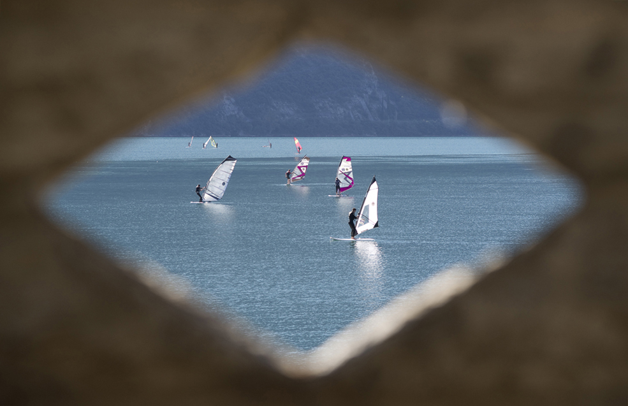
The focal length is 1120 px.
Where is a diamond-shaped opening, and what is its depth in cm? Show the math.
Position in the image: (298, 218)
Endpoints: (50, 207), (577, 184)
Apparent size = sqrt((577 - 50)**2 + (207 - 184)**2) = 528 px
True size ~ 11.8 cm
Depth = focal length * true size / apparent size = 1120 * 11.8 / 528 = 25.0 cm
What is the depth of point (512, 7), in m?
0.077
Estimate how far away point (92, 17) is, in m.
0.076
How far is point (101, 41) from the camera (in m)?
0.076
